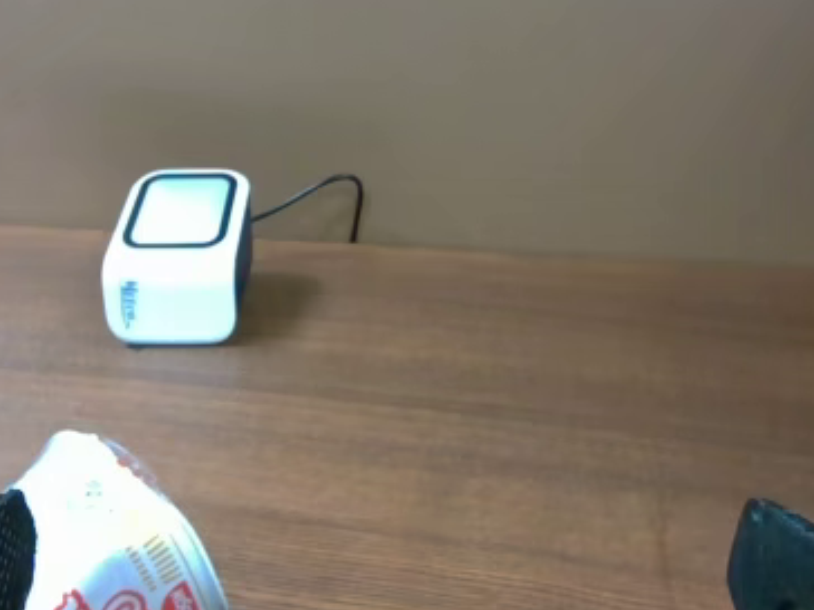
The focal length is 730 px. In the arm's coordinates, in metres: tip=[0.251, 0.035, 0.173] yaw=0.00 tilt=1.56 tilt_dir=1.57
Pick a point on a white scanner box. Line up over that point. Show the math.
White scanner box: at (177, 253)
Going straight down, the gripper lands: below the picture
Offset right in the picture ≈ -0.139 m
Offset up in the picture ≈ 0.367 m
Picture right, in the arm's axes = (cos(yaw), sin(yaw)) = (cos(0.00), sin(0.00)) = (1.000, 0.000)
Picture up, in the arm's axes = (-sin(yaw), cos(yaw)) = (0.000, 1.000)
Move = offset right × picture right + offset up × picture up = -0.139 × (1.000, 0.000) + 0.367 × (0.000, 1.000) = (-0.139, 0.367) m
Goal = tip + move = (0.251, 0.035) + (-0.139, 0.367) = (0.112, 0.402) m
Length of the move = √((-0.139)² + 0.367²) = 0.392 m
Lined up to begin with (within 0.02 m)? 0.392 ≥ 0.02, so no
